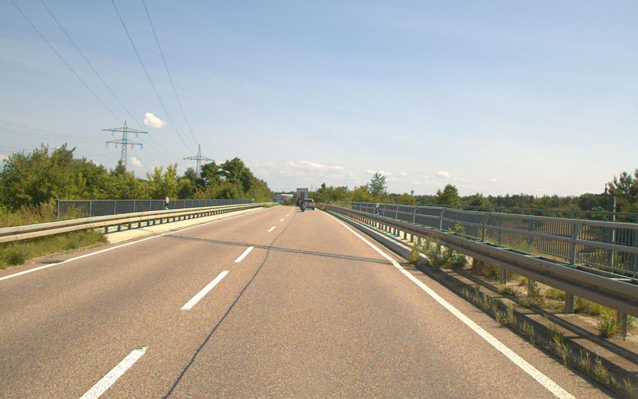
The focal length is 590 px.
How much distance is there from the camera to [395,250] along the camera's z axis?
56.6ft

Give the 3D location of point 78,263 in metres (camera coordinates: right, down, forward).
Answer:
(-5.55, 1.42, 13.62)

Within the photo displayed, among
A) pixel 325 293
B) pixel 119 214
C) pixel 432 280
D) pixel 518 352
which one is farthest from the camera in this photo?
pixel 119 214

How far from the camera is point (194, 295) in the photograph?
949 cm

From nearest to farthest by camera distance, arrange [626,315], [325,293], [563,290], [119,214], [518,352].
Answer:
[626,315] < [518,352] < [563,290] < [325,293] < [119,214]

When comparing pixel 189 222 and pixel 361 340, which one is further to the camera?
pixel 189 222

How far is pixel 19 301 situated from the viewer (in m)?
8.82

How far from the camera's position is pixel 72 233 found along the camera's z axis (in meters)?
16.2

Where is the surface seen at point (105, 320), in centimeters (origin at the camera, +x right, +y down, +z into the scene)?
(-277, 150, 763)

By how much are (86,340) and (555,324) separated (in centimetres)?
551

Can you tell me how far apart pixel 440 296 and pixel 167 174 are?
4237cm

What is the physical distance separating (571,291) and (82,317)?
6.22m

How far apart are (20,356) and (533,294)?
6.50 meters

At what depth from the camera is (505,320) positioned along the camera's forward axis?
753cm

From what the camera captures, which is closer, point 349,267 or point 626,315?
point 626,315

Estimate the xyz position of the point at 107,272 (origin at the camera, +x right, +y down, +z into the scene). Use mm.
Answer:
(-4387, 1436, 12203)

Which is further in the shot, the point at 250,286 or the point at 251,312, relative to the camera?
the point at 250,286

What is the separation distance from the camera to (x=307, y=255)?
16.0 metres

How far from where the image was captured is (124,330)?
6995mm

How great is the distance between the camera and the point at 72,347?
6212mm

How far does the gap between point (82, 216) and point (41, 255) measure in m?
6.50

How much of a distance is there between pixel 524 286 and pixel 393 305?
2.75 meters

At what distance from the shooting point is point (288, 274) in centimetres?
1213
